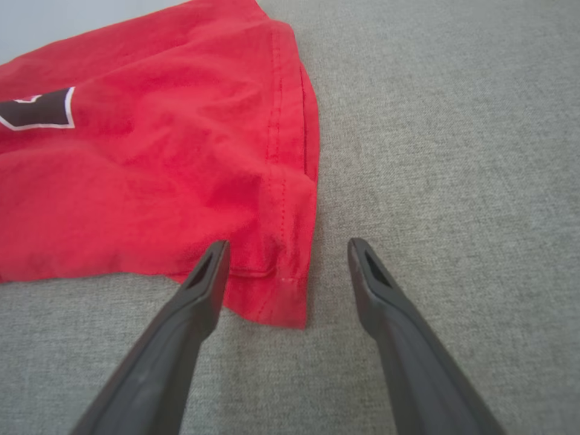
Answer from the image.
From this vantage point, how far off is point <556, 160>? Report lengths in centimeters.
Around 11.3 cm
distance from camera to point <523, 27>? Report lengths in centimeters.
Around 16.6 cm
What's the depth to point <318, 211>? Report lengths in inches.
Around 4.9 in
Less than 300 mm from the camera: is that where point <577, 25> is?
Yep
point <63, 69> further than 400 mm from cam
Nope
